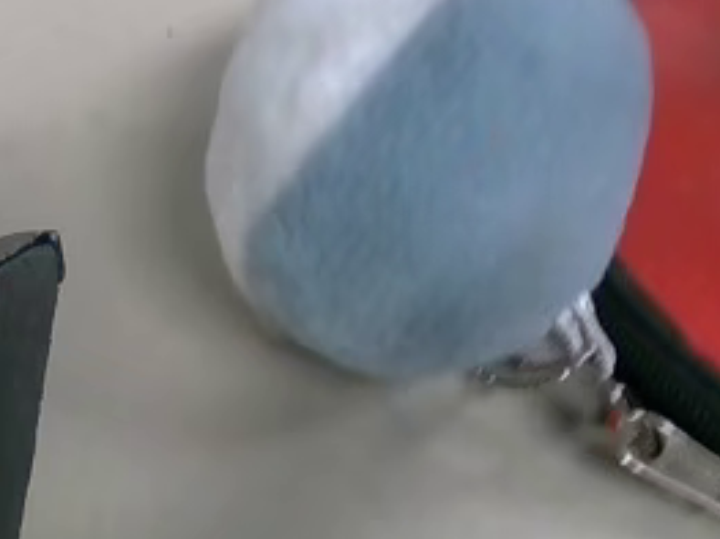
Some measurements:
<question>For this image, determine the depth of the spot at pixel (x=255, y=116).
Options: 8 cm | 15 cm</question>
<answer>15 cm</answer>
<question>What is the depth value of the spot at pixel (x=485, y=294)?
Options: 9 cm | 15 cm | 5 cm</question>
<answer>15 cm</answer>
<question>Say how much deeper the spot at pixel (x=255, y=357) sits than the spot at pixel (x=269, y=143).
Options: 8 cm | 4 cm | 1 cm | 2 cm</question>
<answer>4 cm</answer>
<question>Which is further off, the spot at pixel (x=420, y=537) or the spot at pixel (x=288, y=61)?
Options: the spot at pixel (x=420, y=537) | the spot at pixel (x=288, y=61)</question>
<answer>the spot at pixel (x=420, y=537)</answer>
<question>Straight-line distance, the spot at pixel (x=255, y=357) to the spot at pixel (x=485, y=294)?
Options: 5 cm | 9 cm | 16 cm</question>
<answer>5 cm</answer>
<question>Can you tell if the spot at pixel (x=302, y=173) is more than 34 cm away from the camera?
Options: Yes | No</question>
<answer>No</answer>
